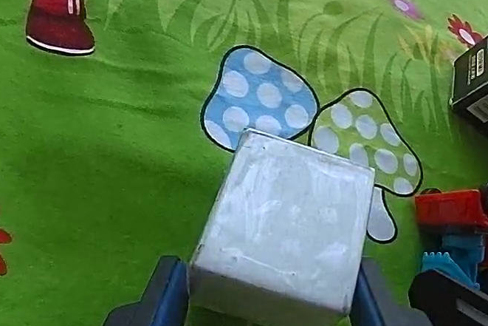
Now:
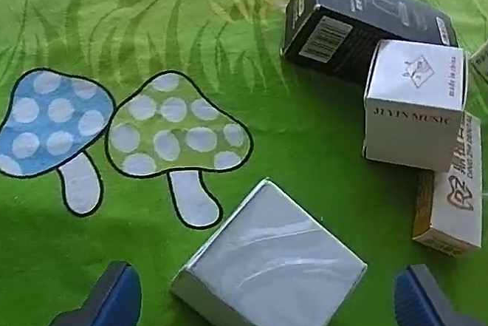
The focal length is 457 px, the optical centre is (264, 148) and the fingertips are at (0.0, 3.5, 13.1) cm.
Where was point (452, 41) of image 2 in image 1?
out of view
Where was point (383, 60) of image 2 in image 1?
out of view
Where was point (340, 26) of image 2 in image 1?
out of view
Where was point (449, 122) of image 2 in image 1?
out of view
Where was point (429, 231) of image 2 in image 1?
out of view
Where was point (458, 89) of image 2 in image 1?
out of view
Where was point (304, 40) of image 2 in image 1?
[477, 98]
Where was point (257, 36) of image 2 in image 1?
[432, 80]
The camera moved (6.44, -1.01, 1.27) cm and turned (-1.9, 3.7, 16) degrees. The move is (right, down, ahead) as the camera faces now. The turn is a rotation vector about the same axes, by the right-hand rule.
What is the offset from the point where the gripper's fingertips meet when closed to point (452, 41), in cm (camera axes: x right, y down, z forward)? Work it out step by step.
Match in image 1: out of view, so can't triangulate
Depth ≈ 21.8 cm
Right of the camera ≈ 9.8 cm
Down from the camera ≈ -5.6 cm
From the fingertips = (right, down, depth) - fingertips = (9.8, -5.6, 21.8) - (0.0, 3.5, 13.1) = (9.8, -9.1, 8.7) cm
Between the fingers? no
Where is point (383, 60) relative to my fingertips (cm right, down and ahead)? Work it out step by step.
Match in image 1: out of view, so can't triangulate
Depth ≈ 19.2 cm
Right of the camera ≈ 5.2 cm
Down from the camera ≈ -3.8 cm
From the fingertips = (right, down, depth) - fingertips = (5.2, -3.8, 19.2) - (0.0, 3.5, 13.1) = (5.2, -7.3, 6.1) cm
Between the fingers? no
